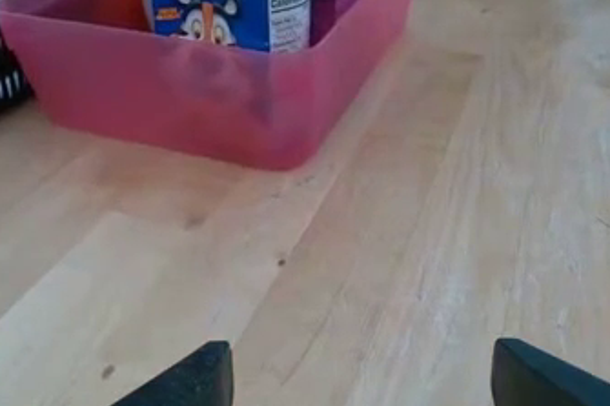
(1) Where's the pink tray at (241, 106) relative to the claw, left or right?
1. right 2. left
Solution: 2. left
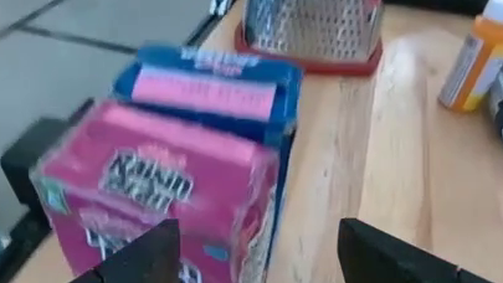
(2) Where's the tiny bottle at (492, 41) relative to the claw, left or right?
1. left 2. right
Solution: 2. right
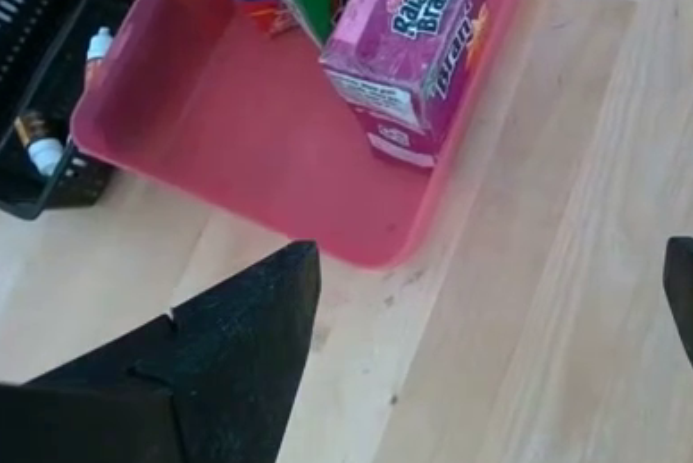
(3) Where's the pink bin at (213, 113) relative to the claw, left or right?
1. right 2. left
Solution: 2. left
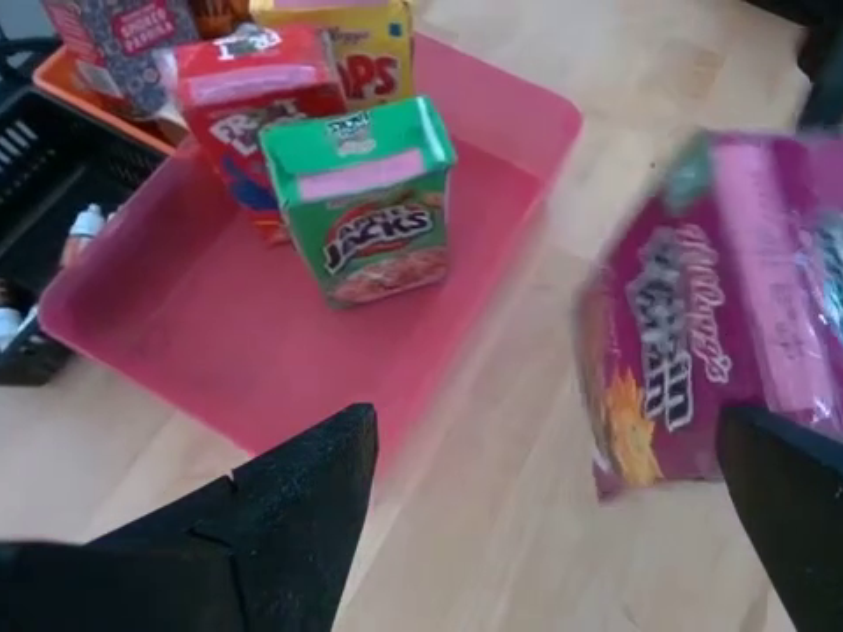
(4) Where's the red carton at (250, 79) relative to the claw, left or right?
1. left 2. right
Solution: 1. left
